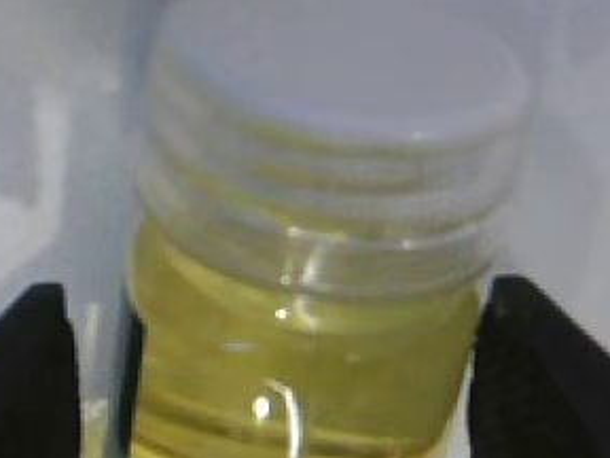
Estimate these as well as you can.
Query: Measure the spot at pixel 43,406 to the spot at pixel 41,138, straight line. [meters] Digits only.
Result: 0.052
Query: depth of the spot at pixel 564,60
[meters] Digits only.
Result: 0.143
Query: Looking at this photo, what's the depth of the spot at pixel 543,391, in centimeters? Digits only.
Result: 9.7
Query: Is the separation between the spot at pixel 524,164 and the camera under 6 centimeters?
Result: No
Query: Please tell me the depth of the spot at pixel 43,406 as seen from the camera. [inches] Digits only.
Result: 4.1
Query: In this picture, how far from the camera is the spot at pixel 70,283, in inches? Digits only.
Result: 6.3
